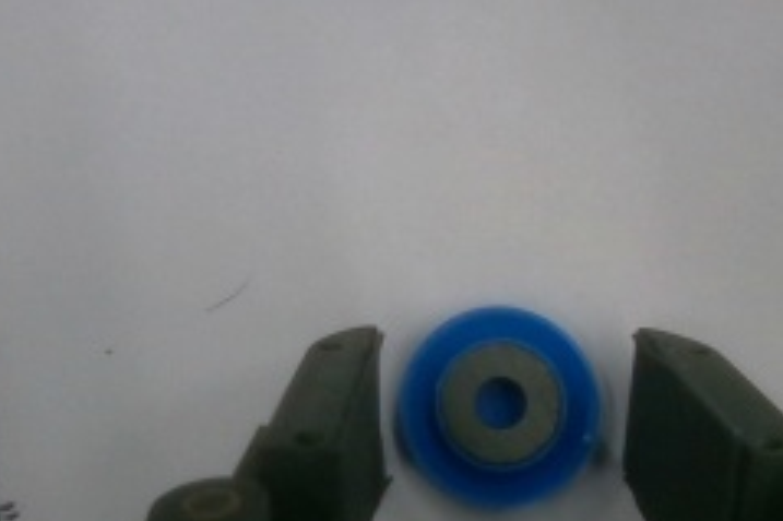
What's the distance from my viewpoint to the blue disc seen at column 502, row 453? ~10.3 centimeters
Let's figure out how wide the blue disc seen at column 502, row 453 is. ~2.9 centimeters
